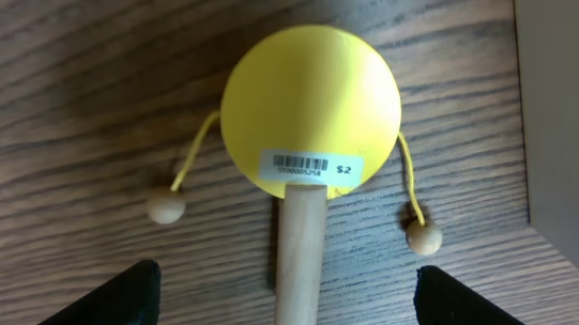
Find the distance between pixel (x=277, y=234) and the camera. Measure in metres.
Answer:
Seen from the camera, pixel (x=277, y=234) lies at a depth of 0.122 m.
Estimate how far from the lens pixel (x=374, y=216) is. Measure in metres.
Answer:
Looking through the camera, pixel (x=374, y=216) is about 0.121 m away.
Measure how far pixel (x=435, y=15) and pixel (x=311, y=296) are from each other. Measure in metres.
Answer:
Pixel (x=435, y=15) and pixel (x=311, y=296) sit about 0.095 m from each other.
What's the camera's distance to pixel (x=441, y=289) (metres)?
Answer:
The camera sees pixel (x=441, y=289) at a depth of 0.081 m.
Estimate, in the real 3D scene, the distance from pixel (x=177, y=161) to pixel (x=441, y=289). Measure in metres.
Answer:
As the crow flies, pixel (x=177, y=161) to pixel (x=441, y=289) is 0.083 m.
